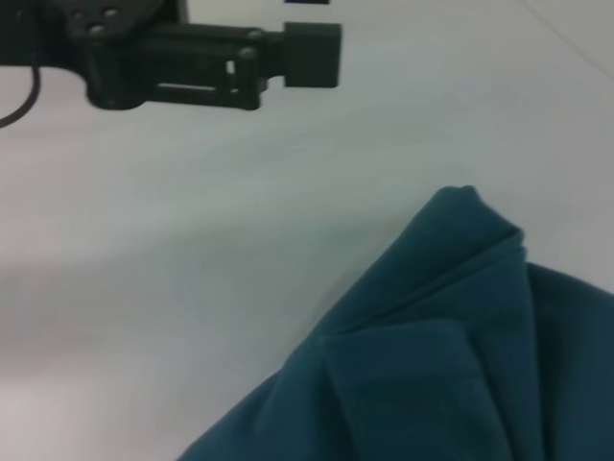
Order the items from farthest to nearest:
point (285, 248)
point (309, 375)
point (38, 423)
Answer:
1. point (285, 248)
2. point (38, 423)
3. point (309, 375)

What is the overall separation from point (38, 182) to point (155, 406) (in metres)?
0.158

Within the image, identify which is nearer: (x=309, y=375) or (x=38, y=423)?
(x=309, y=375)

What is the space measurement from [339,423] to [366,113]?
0.226 metres

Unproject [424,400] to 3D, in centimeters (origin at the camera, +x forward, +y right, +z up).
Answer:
(20.8, 4.0, -6.0)

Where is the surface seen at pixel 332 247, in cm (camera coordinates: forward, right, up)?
(31.8, 1.1, -0.8)

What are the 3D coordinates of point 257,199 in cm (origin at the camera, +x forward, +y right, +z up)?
(33.7, -3.2, 2.0)

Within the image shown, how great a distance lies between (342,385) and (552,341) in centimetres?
9.2

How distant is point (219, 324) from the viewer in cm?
29.1

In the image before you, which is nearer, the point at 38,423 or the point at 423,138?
the point at 38,423

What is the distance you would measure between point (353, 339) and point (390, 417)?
30 millimetres

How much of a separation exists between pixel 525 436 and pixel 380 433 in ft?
0.169

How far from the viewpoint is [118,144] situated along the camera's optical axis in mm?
360

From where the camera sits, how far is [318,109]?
1.248ft

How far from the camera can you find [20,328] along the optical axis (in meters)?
0.289

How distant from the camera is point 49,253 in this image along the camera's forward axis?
1.031 ft

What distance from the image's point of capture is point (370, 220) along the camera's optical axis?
1.077 ft

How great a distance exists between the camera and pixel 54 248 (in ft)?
1.037

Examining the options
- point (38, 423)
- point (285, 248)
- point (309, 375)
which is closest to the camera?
point (309, 375)

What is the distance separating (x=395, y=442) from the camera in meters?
0.202

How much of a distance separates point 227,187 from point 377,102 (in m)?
0.118

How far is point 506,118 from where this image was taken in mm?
376

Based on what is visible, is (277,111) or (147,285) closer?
(147,285)
